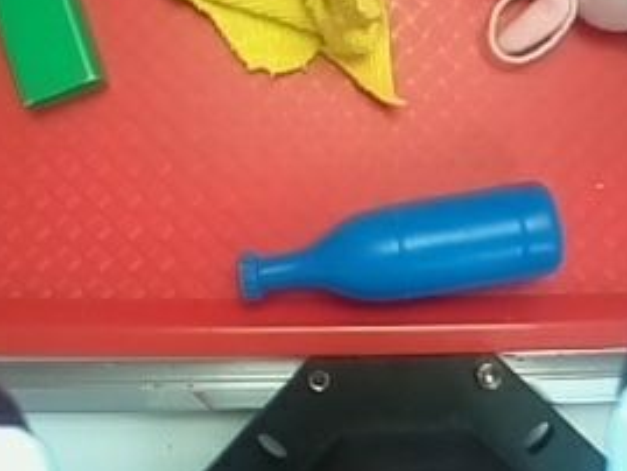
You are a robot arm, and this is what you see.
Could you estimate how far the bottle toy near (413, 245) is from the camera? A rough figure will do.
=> 250 millimeters
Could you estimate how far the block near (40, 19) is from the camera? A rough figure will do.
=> 268 millimeters
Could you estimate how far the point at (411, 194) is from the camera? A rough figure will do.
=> 273 millimeters
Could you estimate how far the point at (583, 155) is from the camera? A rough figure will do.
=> 271 millimeters
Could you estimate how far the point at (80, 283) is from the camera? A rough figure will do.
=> 278 millimeters
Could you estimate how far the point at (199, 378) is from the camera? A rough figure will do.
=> 277 millimeters
